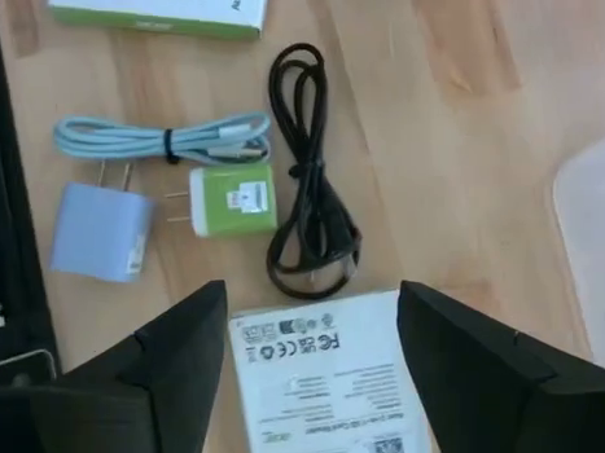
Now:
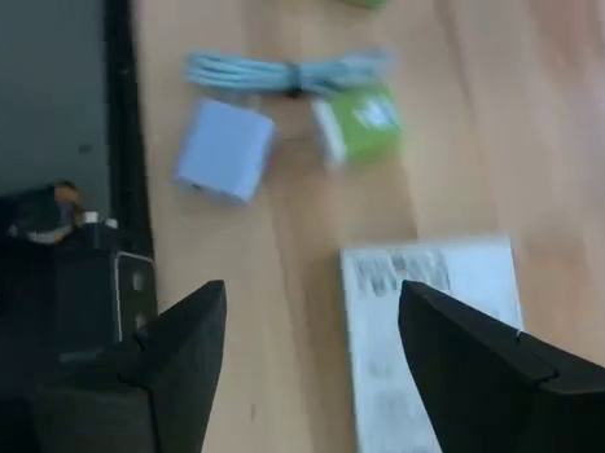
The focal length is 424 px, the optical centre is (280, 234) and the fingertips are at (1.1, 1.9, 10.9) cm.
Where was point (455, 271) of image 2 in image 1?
[343, 329]
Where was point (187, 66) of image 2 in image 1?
[61, 140]
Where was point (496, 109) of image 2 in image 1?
[390, 146]
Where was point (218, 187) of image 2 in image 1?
[92, 274]
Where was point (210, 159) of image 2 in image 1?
[81, 247]
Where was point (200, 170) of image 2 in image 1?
[72, 259]
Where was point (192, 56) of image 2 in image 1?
[63, 130]
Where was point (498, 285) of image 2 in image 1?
[386, 340]
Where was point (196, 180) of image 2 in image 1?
[69, 270]
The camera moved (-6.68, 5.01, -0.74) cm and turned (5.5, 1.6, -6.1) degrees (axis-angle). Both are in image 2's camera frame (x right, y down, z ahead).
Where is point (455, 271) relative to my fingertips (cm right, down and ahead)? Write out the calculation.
Same point in image 1: (343, 329)
Lens distortion: small
Corrected for the turn = (343, 329) rotated by (-5.5, -1.6, 6.1) degrees = (320, 378)
Shift in x = 320 - 455 = -135 px
Pixels from centre = 320 - 280 = 40 px
Depth = (focal length * move right - pixels from centre * move ahead) / shift = (424 * (-6.68) - 40 * (-0.74)) / (-135) = (-2832.32 - (-29.6)) / (-135) = -2802.72 / (-135) = 20.8 cm
Right of the camera = (x - centre x) * depth / focal length = (455 - 280) * 20.8 / 424 = 8.6 cm
Down from the camera = (y - centre y) * depth / focal length = (271 - 234) * 20.8 / 424 = 1.8 cm
Offset = (right, down, depth) - fingertips = (8.6, 1.8, 20.8) - (1.1, 1.9, 10.9) = (7.5, -0.1, 9.9) cm
Would the fingertips close on that exact spot? no
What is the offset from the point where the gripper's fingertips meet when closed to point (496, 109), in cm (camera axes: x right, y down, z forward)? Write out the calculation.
Same point in image 1: (390, 146)
Lens distortion: small
Corrected for the turn = (390, 146) rotated by (-5.5, -1.6, 6.1) degrees = (382, 199)
Shift in x = 382 - 496 = -114 px
Pixels from centre = 382 - 280 = 102 px
Depth = (focal length * move right - pixels from centre * move ahead) / shift = (424 * (-6.68) - 102 * (-0.74)) / (-114) = (-2832.32 - (-75.48)) / (-114) = -2756.84 / (-114) = 24.2 cm
Right of the camera: about 12.6 cm
Down from the camera: about -7.2 cm
Offset = (right, down, depth) - fingertips = (12.6, -7.2, 24.2) - (1.1, 1.9, 10.9) = (11.5, -9.1, 13.3) cm
Would the fingertips close on that exact spot? no
